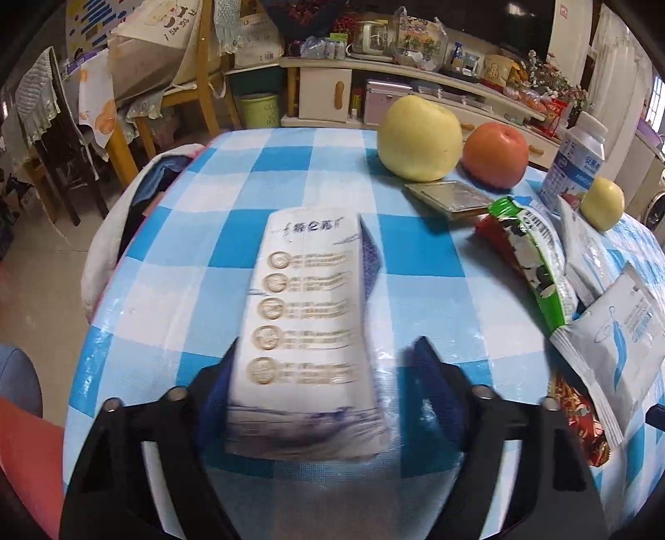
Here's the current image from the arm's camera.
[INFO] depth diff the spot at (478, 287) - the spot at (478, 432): 9 centimetres
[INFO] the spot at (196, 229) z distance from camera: 17 centimetres
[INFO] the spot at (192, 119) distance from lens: 126 centimetres
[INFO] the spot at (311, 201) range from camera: 19 centimetres
